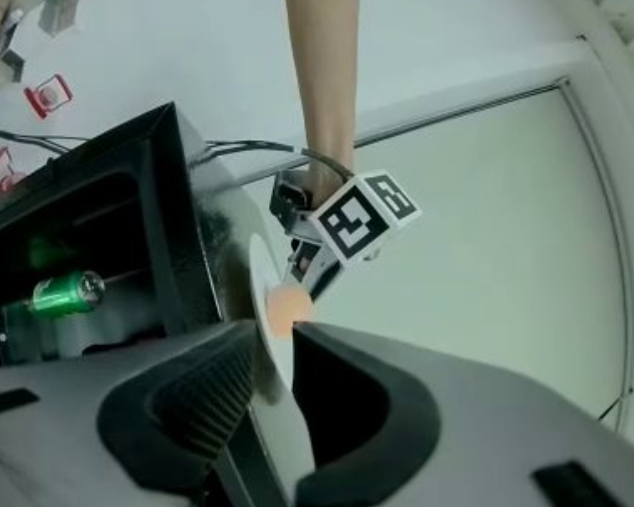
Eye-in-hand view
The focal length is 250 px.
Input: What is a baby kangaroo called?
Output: A joey
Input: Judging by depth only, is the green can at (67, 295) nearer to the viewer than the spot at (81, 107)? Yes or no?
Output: Yes.
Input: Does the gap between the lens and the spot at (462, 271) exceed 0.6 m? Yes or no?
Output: Yes.
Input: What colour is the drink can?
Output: The can is green.
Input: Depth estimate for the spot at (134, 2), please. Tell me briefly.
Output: The spot at (134, 2) lies at roughly 0.564 m from the camera.
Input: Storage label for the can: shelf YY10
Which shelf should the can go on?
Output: Shelf YY10
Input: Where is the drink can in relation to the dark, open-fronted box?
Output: The can is inside the box.
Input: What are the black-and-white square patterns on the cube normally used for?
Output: Tracking position with a camera
